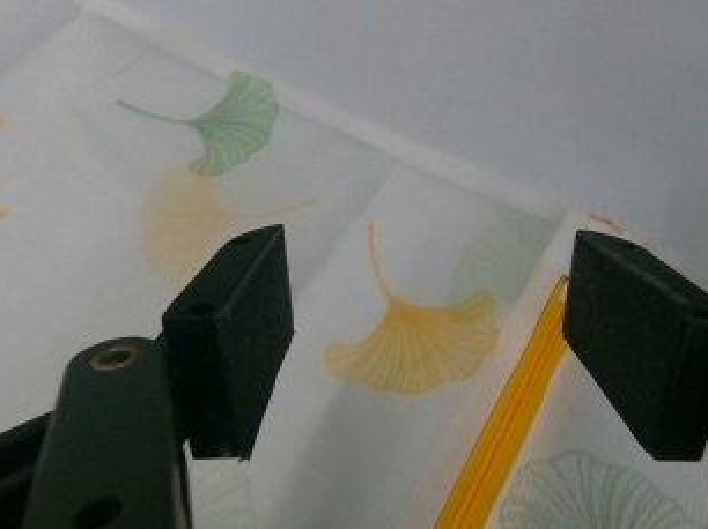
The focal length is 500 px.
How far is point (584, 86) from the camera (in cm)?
21.6
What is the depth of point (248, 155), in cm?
19.0
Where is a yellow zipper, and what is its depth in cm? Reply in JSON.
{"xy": [496, 444], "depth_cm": 14.2}
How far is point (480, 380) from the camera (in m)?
0.151
